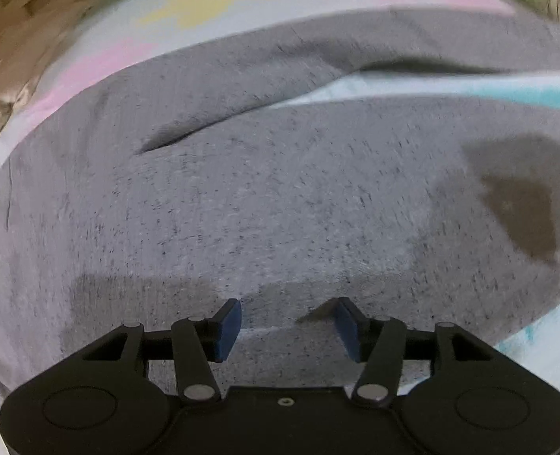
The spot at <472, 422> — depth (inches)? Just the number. 1.6
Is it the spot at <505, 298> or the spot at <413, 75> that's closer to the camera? spot at <505, 298>
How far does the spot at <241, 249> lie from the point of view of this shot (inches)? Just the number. 7.3
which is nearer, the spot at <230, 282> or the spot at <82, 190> spot at <230, 282>
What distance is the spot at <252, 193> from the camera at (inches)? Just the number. 7.9
